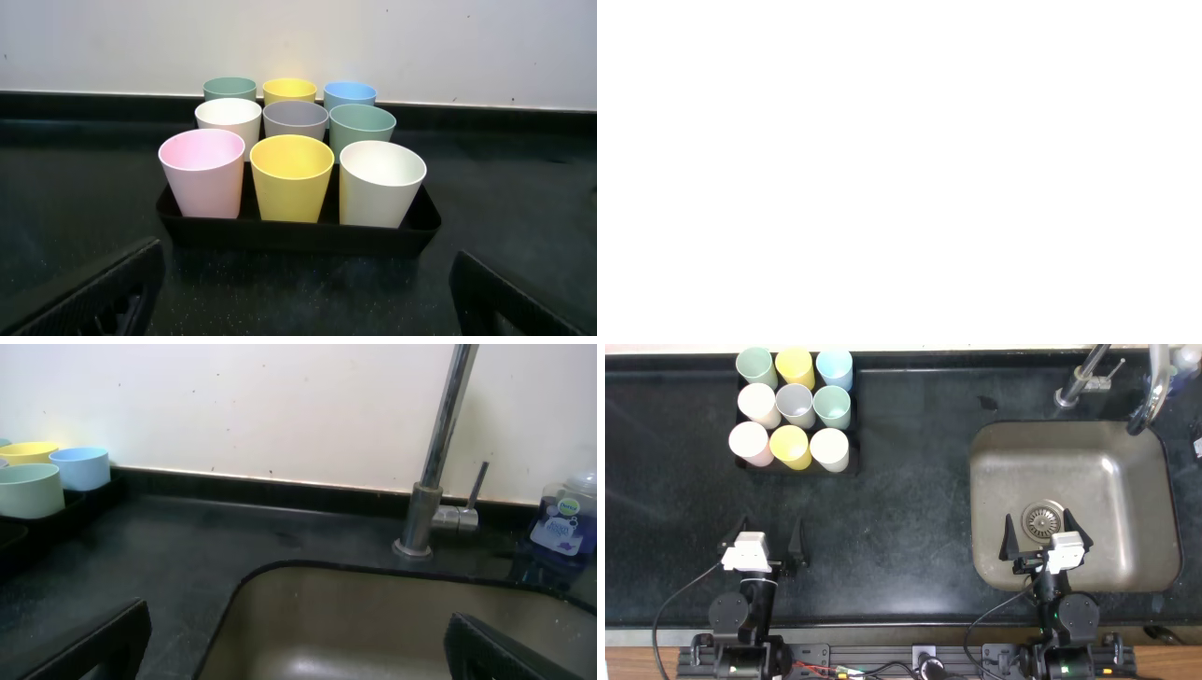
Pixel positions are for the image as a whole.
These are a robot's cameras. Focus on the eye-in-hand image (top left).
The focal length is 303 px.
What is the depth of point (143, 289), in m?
0.086
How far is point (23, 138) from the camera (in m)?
0.447
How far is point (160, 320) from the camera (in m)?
0.228
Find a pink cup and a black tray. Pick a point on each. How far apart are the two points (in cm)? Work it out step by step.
Pink cup: at (202, 172), depth ≈ 24.7 cm
Black tray: at (421, 222), depth ≈ 30.5 cm
Gap across the image ≈ 21.1 cm
Depth gap = 30.5 - 24.7 = 5.8 cm
Straight-line distance = √(gap across the image² + depth gap²) = √(21.1² + 5.8²) = 21.9 cm
